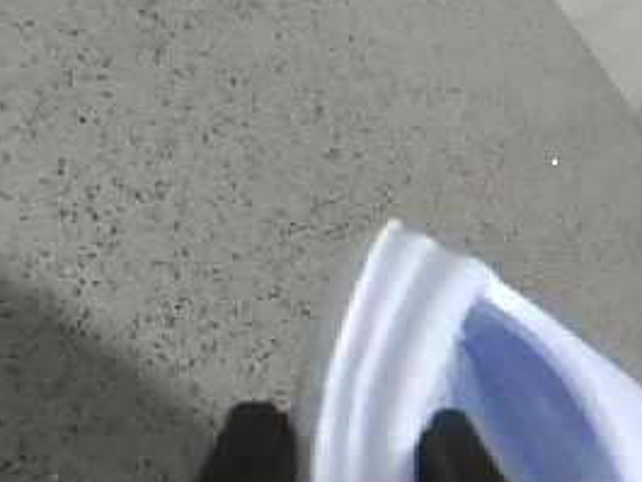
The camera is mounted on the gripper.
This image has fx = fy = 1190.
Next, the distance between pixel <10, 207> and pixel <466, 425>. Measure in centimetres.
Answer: Somewhere around 20 centimetres.
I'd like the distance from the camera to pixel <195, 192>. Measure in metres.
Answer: Depth: 0.34 metres.
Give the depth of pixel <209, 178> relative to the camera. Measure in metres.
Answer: I'd estimate 0.35 metres.
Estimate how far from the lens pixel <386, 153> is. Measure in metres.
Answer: It's about 0.43 metres away.
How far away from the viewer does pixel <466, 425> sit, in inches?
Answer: That's 4 inches.
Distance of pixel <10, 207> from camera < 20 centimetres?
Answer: No
